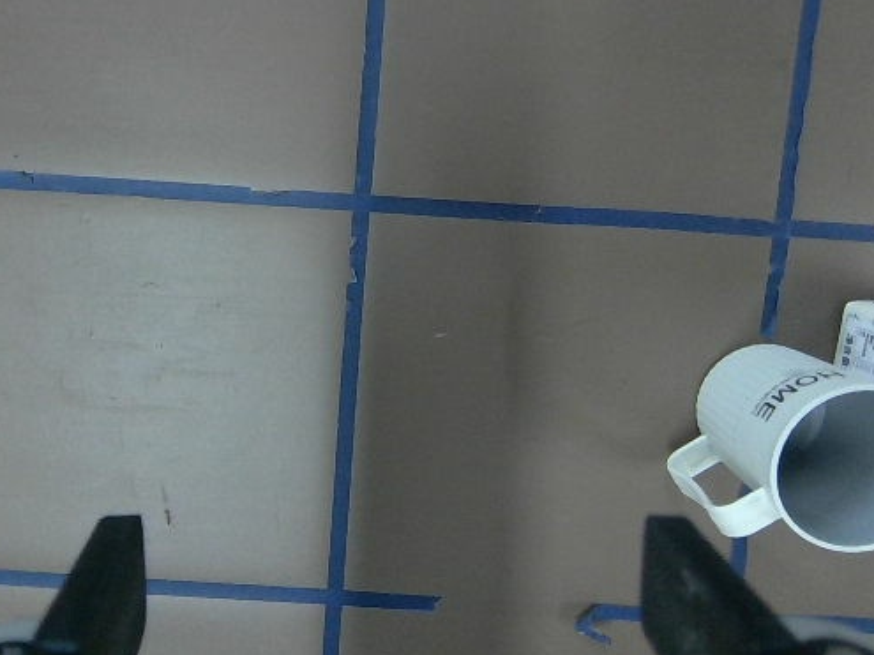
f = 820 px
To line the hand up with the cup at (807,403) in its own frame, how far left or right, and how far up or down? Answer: It's 8.6 inches to the right and 1.8 inches down in the gripper's frame.
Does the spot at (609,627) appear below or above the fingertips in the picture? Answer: In the picture, the spot at (609,627) is below the fingertips.
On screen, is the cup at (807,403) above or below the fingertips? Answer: The cup at (807,403) appears above the fingertips in the shot.
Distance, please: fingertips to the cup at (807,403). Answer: Close to 12.6 inches.
